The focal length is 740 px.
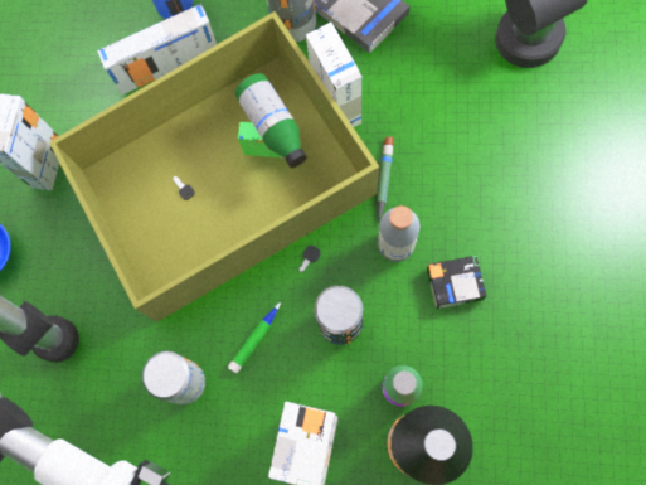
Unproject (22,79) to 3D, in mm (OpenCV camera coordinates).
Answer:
(-531, -287, 1269)

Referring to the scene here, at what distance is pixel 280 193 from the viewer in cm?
118.8

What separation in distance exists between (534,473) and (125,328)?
635 mm

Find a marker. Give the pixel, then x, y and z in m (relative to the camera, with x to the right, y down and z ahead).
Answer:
[252,342], at (-0.107, 0.150, 1.114)

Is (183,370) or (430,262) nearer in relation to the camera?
(183,370)

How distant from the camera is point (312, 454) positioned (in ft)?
3.033

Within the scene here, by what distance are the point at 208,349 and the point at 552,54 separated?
0.703 m

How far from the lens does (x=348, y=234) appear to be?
3.833 ft

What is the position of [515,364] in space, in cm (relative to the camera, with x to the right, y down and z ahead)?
(27.6, 17.6, 110.7)

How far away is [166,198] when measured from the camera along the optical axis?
1195 millimetres

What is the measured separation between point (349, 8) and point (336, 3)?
0.023m

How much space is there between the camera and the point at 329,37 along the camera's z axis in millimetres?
1077

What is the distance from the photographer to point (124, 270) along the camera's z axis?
106.9cm

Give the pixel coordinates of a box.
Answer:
[22, 141]

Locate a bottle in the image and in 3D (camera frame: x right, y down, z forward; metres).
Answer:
[431,445], at (0.111, 0.209, 0.783)

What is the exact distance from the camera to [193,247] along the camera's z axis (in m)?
1.171

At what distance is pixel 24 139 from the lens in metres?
1.094

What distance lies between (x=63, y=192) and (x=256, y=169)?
1.073ft
